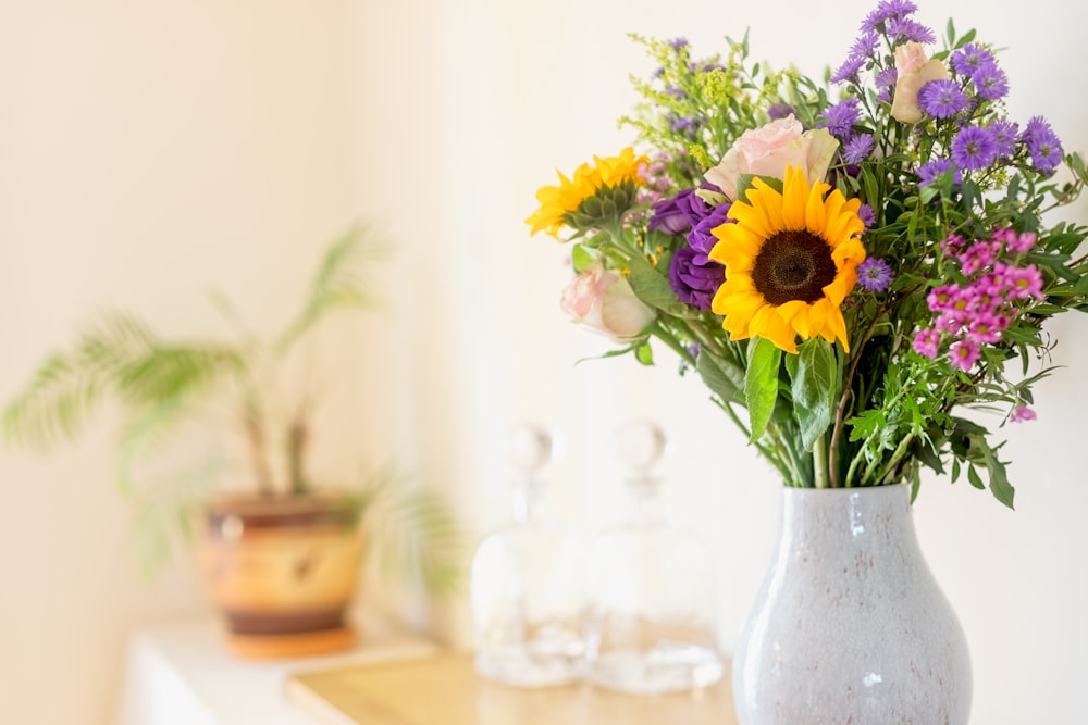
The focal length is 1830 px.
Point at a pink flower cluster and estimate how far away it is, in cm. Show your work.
Location: (979, 296)
Endpoints: (934, 358), (1024, 233)
Apparent span = √((1024 − 934)² + (358 − 233)²) = 154 px
Real span ≈ 9.3 cm
Distance from the camera = focal length × real span / apparent span = 1830 × 9.3 / 154 = 110.5 cm
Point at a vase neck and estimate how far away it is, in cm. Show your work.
Location: (845, 516)
Endpoints: (780, 517), (910, 514)
Apparent span = √((910 − 780)² + (517 − 514)²) = 130 px
Real span ≈ 8.8 cm
Distance from the camera = focal length × real span / apparent span = 1830 × 8.8 / 130 = 123.9 cm
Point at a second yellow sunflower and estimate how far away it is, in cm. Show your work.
Location: (788, 262)
Endpoints: (766, 338), (803, 173)
Apparent span = √((803 − 766)² + (338 − 173)²) = 169 px
Real span ≈ 10.7 cm
Distance from the camera = focal length × real span / apparent span = 1830 × 10.7 / 169 = 115.9 cm
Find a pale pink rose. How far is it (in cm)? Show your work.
Location: (775, 153)
Endpoints: (704, 174), (838, 141)
Apparent span = √((838 − 704)² + (174 − 141)²) = 138 px
Real span ≈ 8.8 cm
Distance from the camera = focal length × real span / apparent span = 1830 × 8.8 / 138 = 116.7 cm
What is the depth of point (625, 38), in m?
1.793
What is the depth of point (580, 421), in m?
1.947
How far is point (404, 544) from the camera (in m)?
2.354
